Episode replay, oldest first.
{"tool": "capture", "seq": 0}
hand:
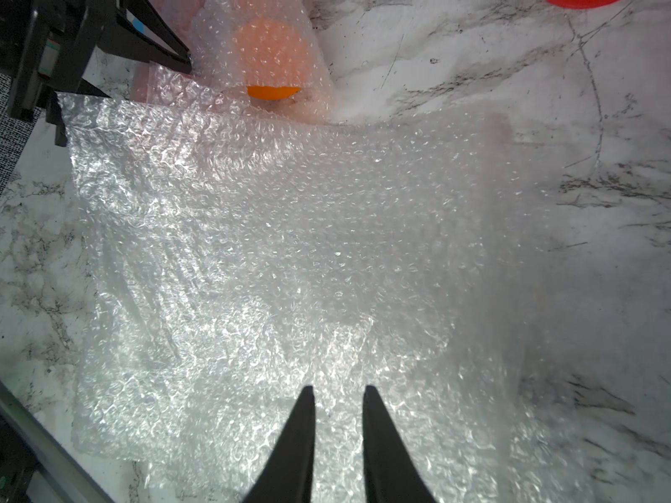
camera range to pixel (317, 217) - 22cm
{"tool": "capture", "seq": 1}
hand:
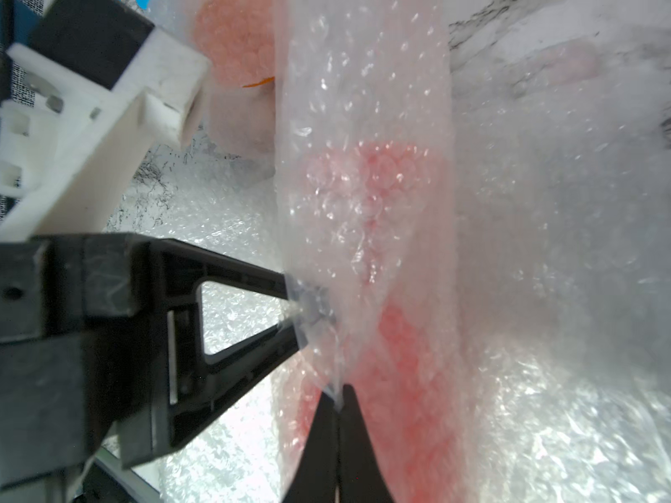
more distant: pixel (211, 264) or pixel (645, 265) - Pixel (645, 265)
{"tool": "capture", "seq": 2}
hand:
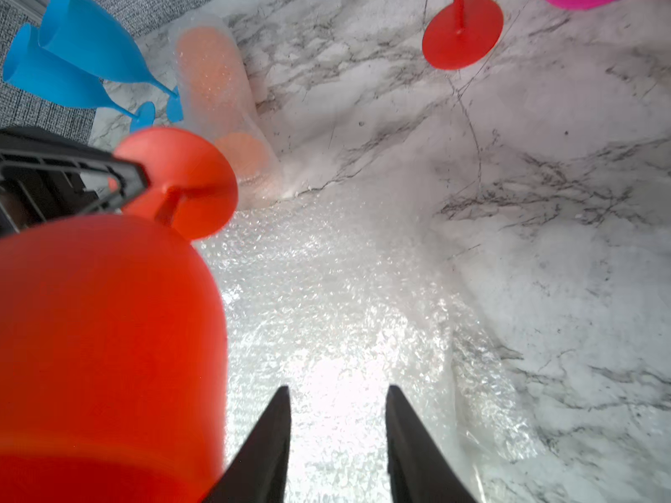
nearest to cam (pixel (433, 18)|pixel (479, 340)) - Pixel (479, 340)
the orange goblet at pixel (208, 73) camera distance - 34cm
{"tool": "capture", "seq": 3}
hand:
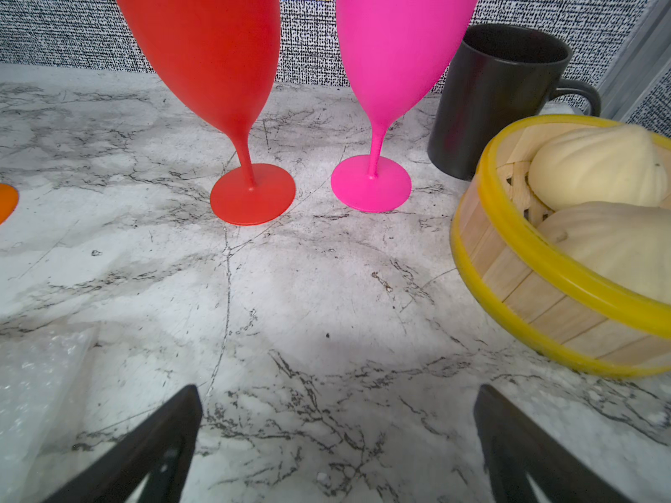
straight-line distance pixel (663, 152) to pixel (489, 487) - 24cm
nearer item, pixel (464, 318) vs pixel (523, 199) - Pixel (464, 318)
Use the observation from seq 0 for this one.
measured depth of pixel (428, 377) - 19cm
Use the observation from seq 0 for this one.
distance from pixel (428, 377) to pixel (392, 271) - 7cm
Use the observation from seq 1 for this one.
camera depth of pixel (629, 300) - 14cm
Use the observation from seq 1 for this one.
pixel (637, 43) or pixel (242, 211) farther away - Pixel (242, 211)
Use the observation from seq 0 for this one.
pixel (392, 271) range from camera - 20cm
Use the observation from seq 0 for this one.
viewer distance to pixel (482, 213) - 20cm
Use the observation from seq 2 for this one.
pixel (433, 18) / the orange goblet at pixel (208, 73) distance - 27cm
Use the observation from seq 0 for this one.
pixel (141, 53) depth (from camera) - 19cm
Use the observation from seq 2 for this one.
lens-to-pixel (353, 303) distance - 28cm
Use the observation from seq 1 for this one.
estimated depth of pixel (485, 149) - 17cm
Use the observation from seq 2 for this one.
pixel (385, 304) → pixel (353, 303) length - 3cm
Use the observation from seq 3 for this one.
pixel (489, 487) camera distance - 14cm
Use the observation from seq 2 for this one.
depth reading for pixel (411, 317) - 26cm
